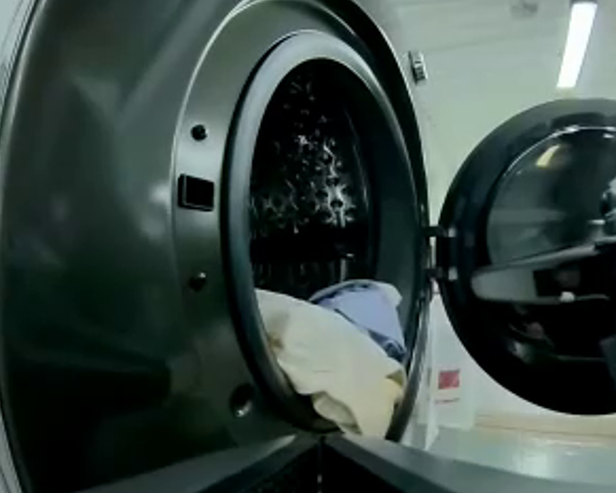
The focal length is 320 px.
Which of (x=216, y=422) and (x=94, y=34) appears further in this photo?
(x=216, y=422)

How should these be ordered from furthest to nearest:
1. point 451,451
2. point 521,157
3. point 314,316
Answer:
1. point 451,451
2. point 521,157
3. point 314,316

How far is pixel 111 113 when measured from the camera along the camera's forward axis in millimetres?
106

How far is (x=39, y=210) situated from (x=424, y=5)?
126.70 inches

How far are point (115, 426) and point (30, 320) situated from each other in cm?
5.0

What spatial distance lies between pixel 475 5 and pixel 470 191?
9.492 feet

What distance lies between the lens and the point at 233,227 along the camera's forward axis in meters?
0.160

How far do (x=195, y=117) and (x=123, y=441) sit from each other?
0.145 meters

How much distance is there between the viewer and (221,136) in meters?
0.160

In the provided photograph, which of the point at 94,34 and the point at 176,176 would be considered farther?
the point at 176,176

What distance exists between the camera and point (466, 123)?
437.6cm

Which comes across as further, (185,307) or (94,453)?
(185,307)

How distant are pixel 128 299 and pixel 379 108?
14.77 inches

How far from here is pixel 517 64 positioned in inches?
113.47

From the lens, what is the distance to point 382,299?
38.1 centimetres

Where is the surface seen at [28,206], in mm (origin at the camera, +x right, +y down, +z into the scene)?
(-87, -15, 82)

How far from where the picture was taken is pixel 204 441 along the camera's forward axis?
5.17 inches

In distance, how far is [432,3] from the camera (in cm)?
228.1

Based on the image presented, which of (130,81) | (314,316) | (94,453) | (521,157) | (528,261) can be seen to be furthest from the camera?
(521,157)

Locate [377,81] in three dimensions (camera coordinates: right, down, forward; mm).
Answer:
(84, -204, 371)

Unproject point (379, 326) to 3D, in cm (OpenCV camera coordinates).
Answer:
(8.0, 8.9, 34.1)

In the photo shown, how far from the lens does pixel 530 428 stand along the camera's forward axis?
960 millimetres
